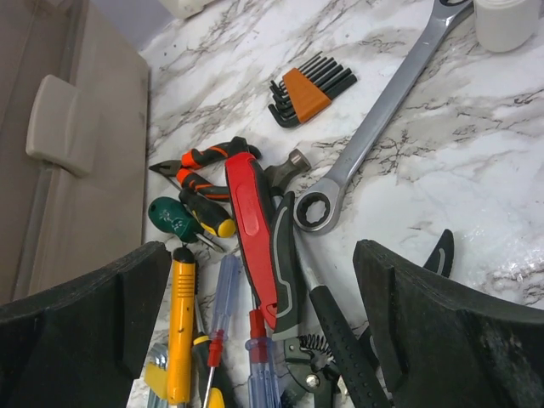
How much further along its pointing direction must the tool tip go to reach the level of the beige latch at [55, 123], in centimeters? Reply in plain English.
Ignoring sideways offset, the beige latch at [55, 123] is ahead of the fingertips along the tool axis by 16.6 cm.
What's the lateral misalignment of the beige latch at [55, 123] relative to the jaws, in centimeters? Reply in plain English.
The sideways correction needed to align the end effector with the beige latch at [55, 123] is 18.8 cm left.
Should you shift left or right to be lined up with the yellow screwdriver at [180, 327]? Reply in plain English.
In this image, the yellow screwdriver at [180, 327] sits on the gripper's left.
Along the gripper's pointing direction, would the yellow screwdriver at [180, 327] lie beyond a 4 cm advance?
no
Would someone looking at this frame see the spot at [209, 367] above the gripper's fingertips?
No.
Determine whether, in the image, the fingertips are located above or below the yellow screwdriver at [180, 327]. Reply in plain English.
In the image, the fingertips are above the yellow screwdriver at [180, 327].
